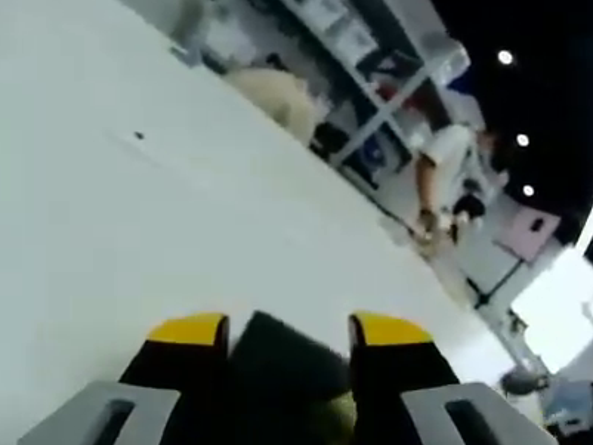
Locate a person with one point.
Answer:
(445,157)

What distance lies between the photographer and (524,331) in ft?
9.88

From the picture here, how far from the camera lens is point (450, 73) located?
249.5 centimetres

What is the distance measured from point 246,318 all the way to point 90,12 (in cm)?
48.8

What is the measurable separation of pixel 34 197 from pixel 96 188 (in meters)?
0.04

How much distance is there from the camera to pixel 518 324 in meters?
3.05

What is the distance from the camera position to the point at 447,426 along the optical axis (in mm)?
52

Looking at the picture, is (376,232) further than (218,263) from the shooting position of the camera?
Yes

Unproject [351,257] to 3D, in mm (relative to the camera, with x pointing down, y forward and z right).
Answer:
(54, 467, 82)

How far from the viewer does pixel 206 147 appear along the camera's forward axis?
0.34m

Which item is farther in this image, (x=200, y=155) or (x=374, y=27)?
(x=374, y=27)

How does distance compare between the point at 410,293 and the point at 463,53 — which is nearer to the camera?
the point at 410,293

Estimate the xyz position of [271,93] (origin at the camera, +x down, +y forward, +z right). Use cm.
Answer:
(-55.2, 127.1, -10.8)

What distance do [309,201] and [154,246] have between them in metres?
0.38

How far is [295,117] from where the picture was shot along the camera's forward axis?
52.90 inches

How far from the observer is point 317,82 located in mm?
2678

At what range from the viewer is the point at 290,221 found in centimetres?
37.8

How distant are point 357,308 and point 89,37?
448 mm
